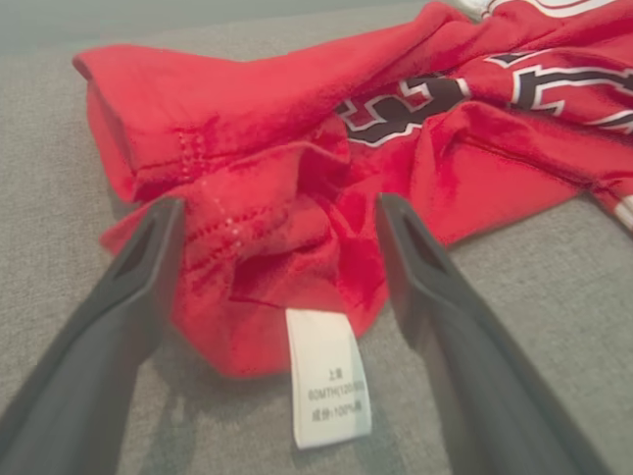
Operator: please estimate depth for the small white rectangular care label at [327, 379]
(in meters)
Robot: I'd say 0.122 meters.
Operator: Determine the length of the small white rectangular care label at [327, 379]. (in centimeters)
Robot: It comes to about 3.1 centimeters.
